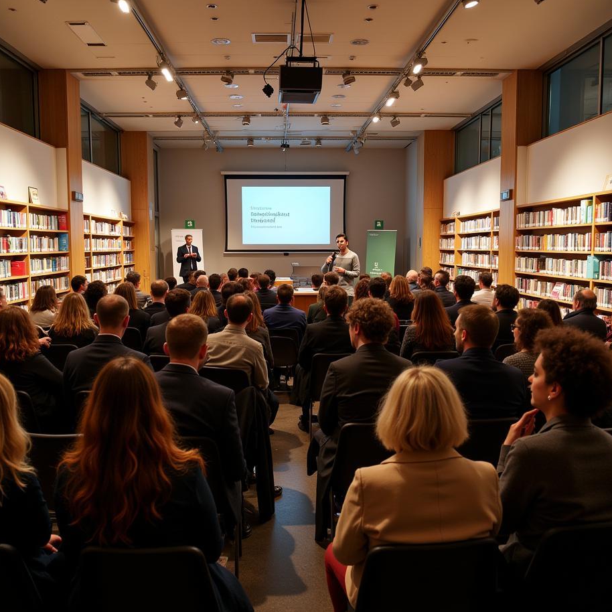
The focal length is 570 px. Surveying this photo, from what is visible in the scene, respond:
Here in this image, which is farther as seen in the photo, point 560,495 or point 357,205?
point 357,205

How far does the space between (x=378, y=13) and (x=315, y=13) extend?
77 centimetres

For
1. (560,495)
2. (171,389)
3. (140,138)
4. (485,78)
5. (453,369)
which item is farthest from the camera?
(140,138)

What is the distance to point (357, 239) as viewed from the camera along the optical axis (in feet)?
52.1

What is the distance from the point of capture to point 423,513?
153 cm

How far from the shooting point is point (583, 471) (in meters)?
1.61

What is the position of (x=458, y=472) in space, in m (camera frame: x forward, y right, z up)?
(1.56, 0.41, -0.45)

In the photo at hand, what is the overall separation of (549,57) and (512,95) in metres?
0.89

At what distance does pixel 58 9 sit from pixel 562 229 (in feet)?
23.8

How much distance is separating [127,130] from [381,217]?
6.99m

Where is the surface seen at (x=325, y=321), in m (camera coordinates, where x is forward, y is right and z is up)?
(4.44, 0.15, -0.12)

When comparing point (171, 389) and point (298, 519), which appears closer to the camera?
point (171, 389)

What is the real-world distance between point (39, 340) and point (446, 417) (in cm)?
263

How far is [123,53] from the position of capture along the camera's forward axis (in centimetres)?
828

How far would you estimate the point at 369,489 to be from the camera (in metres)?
1.52

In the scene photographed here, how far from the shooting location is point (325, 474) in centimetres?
271

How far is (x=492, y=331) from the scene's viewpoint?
2829 mm

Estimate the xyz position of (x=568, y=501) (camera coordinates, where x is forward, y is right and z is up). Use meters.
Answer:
(1.61, 0.73, -0.54)

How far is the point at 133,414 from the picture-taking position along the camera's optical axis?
151 cm

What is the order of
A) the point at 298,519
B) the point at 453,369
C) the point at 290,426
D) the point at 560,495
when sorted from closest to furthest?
the point at 560,495
the point at 453,369
the point at 298,519
the point at 290,426

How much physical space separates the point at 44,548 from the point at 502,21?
7.59 meters

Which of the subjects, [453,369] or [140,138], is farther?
[140,138]

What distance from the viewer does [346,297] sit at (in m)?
4.42
